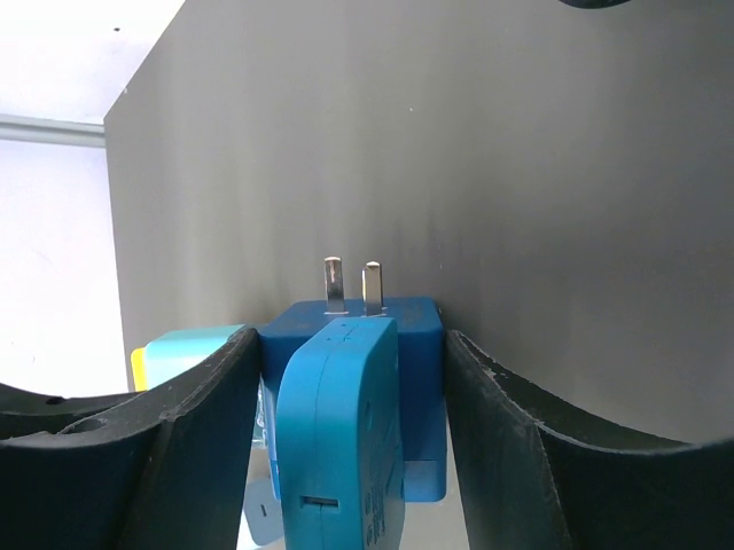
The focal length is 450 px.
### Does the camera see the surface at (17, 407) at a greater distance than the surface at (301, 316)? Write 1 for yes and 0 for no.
1

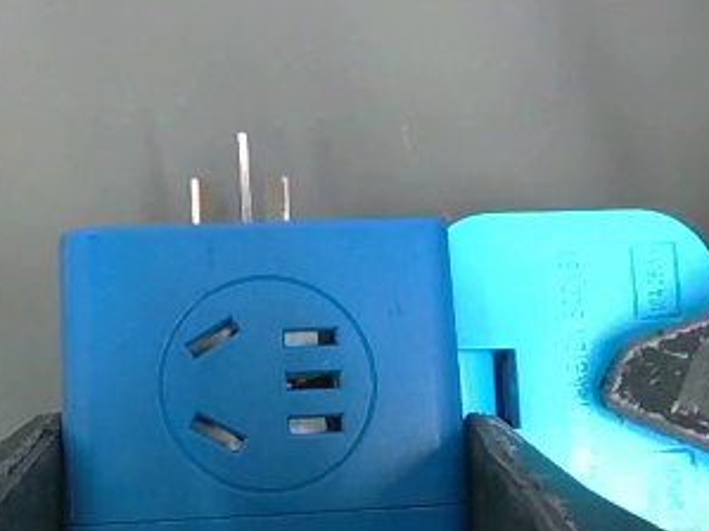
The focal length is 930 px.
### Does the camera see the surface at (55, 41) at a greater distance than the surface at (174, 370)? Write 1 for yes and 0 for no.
1

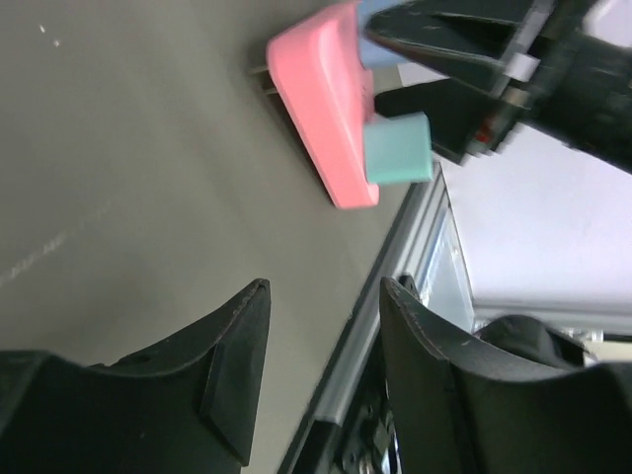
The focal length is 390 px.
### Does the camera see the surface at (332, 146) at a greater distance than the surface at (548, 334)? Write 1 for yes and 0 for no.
0

